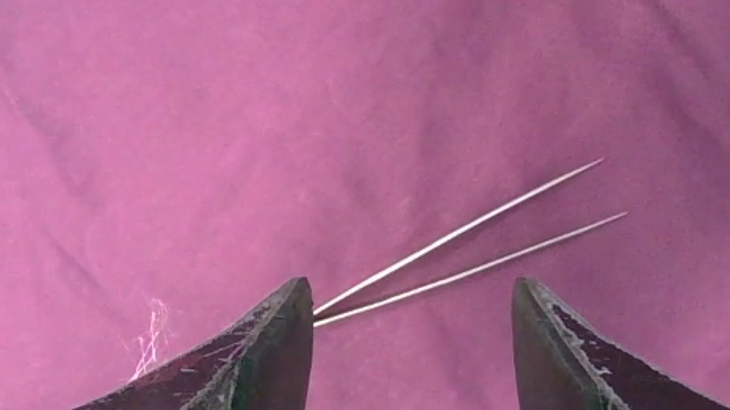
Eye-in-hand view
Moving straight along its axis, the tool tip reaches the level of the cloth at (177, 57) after 10 cm.
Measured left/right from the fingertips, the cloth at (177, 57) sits 8 cm left.
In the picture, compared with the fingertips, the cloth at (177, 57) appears higher.
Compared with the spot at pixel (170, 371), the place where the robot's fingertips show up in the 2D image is higher.
